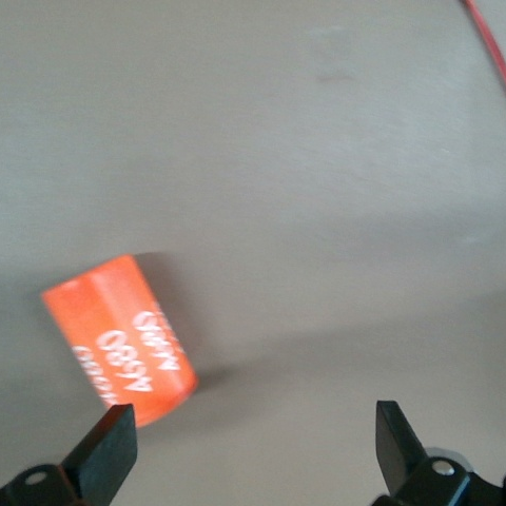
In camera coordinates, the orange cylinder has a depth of 19.8 cm.
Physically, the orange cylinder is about 8.2 cm in length.
